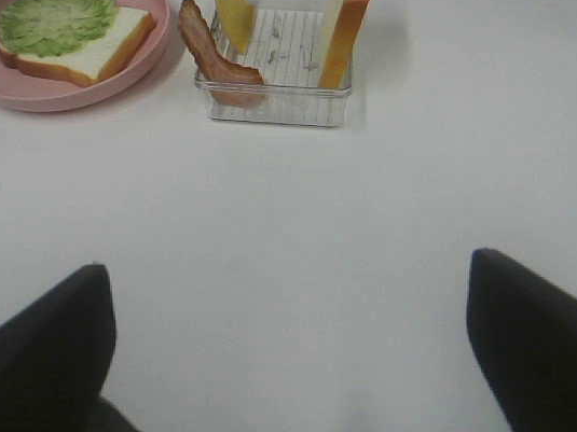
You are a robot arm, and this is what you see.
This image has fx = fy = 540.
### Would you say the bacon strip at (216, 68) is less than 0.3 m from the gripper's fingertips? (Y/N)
N

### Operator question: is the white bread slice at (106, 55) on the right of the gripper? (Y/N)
N

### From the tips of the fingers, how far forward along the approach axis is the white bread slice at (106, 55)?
Approx. 0.409 m.

